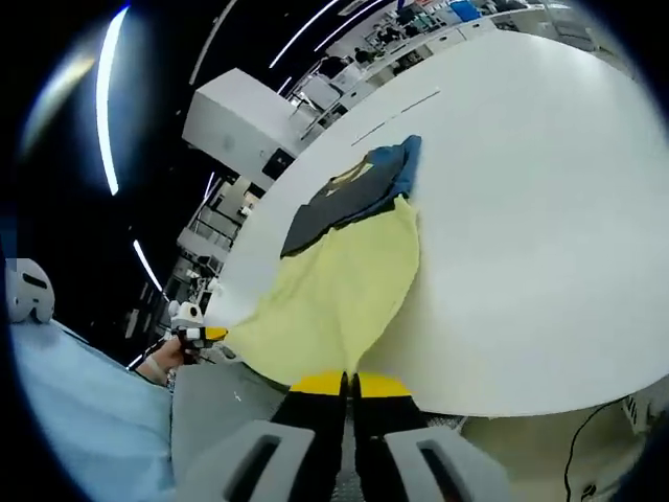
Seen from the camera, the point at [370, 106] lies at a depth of 68.4 cm.
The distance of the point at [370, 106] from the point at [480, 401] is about 92.0 cm.
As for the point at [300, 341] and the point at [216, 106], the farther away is the point at [216, 106].
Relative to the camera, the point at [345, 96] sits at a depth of 181.1 cm.
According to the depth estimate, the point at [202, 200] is 481.8 cm from the camera.
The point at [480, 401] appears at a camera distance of 10.2 cm.
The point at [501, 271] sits 13.4 cm from the camera.
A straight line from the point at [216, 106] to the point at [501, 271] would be 327.6 cm long.
